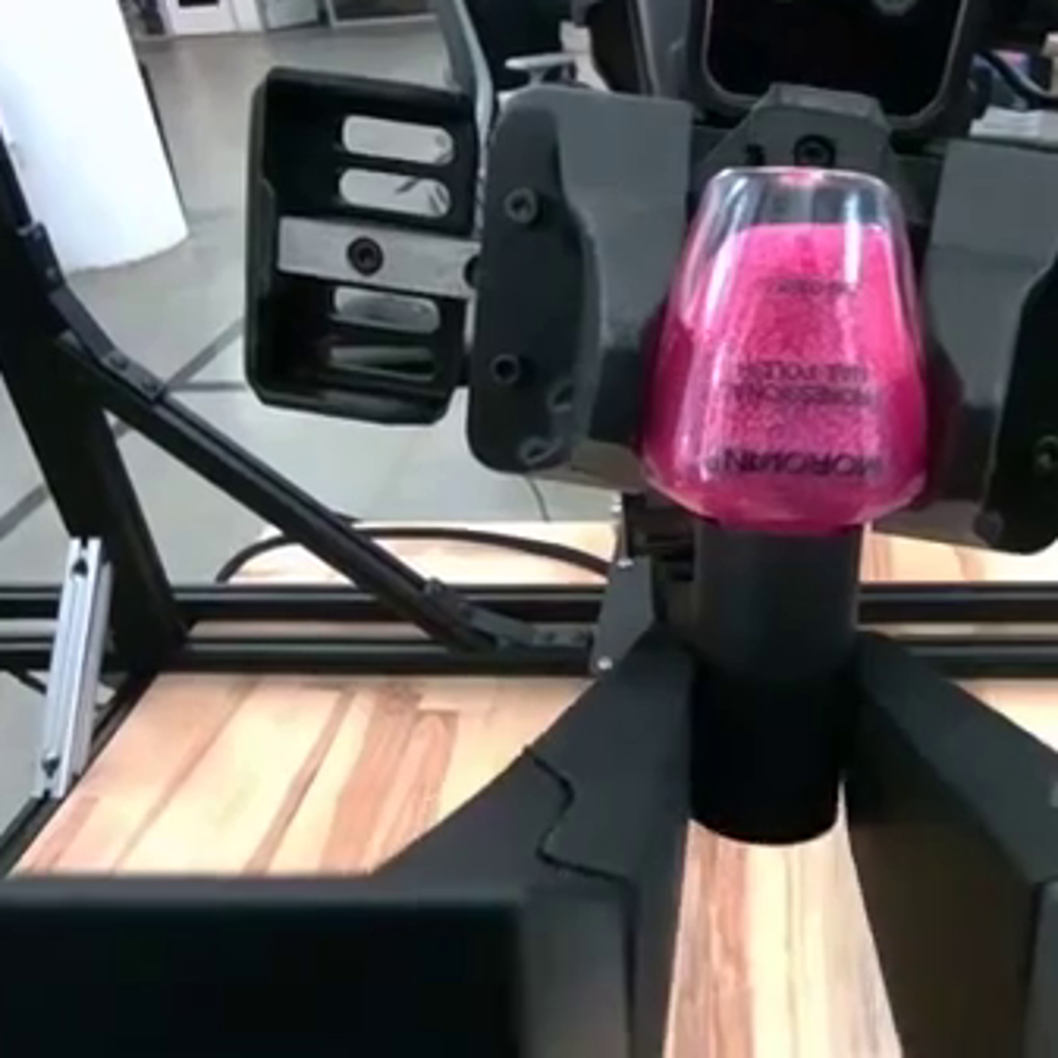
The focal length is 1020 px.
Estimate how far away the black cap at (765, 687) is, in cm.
9.6
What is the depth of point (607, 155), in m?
0.136
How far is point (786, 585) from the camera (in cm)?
9.0
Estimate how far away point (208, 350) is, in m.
3.280
